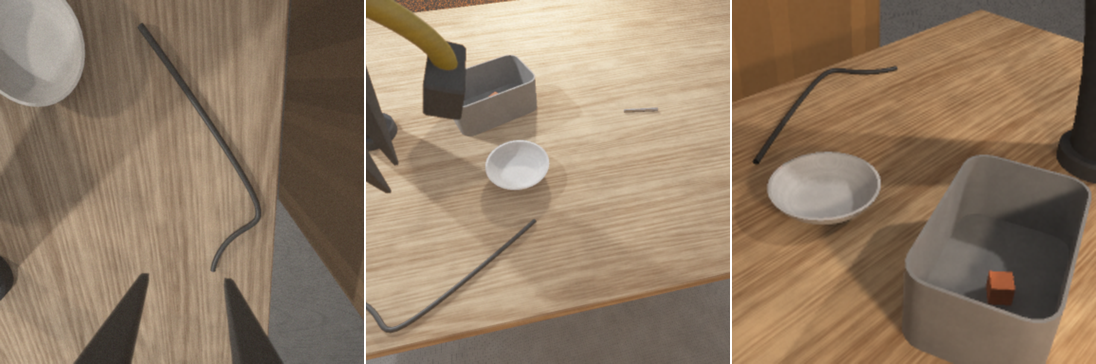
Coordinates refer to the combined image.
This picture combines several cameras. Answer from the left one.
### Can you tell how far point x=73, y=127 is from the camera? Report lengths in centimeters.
about 28.3 centimeters

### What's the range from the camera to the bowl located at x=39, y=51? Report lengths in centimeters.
about 25.4 centimeters

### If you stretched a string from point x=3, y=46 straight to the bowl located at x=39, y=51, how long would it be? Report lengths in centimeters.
about 3.4 centimeters

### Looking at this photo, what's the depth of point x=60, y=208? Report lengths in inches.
about 12.6 inches

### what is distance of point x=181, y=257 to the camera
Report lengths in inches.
about 13.2 inches

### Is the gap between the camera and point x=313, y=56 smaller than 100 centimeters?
yes

